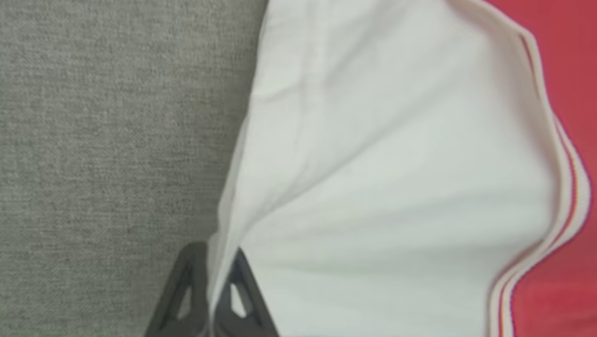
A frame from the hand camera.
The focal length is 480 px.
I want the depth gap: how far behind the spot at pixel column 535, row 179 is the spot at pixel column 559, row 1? 4 cm.
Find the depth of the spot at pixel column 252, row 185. 13 cm.
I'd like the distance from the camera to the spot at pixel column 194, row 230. 15 cm.
